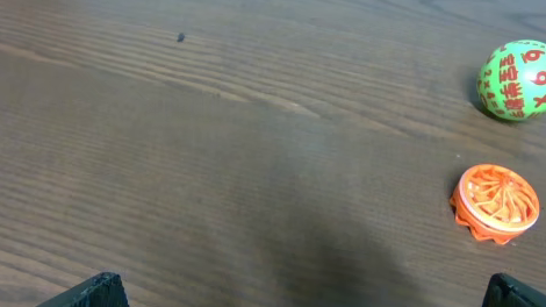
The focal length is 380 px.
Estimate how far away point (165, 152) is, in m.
0.276
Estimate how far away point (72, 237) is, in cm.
22.7
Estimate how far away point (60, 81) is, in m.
0.316
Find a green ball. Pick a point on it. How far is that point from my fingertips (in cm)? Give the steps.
Where the fingertips would meet: at (294, 295), depth: about 9.5 cm
Green ball: at (521, 83), depth: about 29.1 cm
Forward = object depth - fingertip depth = 29.1 - 9.5 = 19.6 cm
Right of the fingertips: about 17.4 cm
Down from the fingertips: about -9.5 cm
Distance = sqrt(forward^2 + right^2 + down^2) = sqrt(19.6^2 + 17.4^2 + (-9.5)^2) = 27.9 cm
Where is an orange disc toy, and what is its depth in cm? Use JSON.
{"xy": [495, 201], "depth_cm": 24.3}
